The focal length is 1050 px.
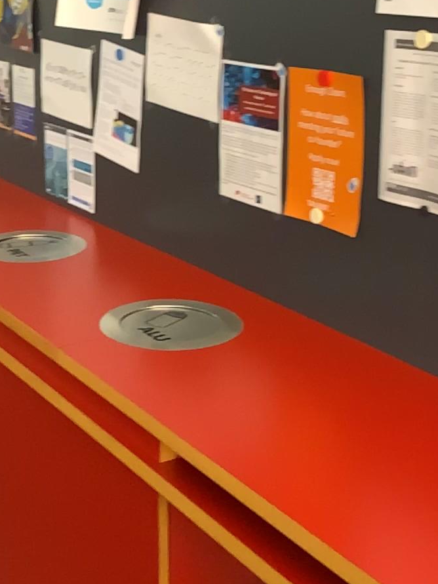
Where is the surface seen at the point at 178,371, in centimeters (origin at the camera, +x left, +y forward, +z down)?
(7, 186, 14)

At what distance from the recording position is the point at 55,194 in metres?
2.91

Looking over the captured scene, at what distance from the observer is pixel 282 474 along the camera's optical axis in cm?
152

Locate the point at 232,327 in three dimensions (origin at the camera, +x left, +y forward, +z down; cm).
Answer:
(-3, 207, 7)

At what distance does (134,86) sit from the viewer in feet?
8.14

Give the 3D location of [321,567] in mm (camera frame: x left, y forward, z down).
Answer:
(-126, 1396, 345)

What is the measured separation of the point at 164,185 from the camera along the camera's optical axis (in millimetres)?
2448

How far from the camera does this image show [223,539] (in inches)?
61.3

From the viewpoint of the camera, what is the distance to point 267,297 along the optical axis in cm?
219

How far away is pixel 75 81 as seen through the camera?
272cm

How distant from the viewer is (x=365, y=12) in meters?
1.82

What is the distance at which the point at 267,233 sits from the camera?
7.09ft
